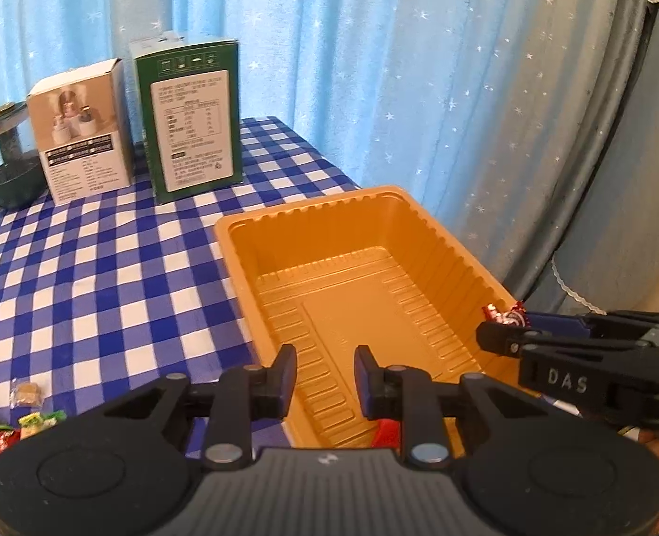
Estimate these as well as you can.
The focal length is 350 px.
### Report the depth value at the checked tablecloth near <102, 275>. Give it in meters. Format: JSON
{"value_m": 0.33}

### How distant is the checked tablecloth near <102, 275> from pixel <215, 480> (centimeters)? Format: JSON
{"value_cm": 37}

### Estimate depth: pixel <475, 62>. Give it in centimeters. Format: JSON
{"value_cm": 72}

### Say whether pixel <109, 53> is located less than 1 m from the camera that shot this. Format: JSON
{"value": true}

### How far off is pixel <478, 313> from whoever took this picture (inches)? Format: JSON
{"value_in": 12}

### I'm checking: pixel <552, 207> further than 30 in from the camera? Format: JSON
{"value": true}

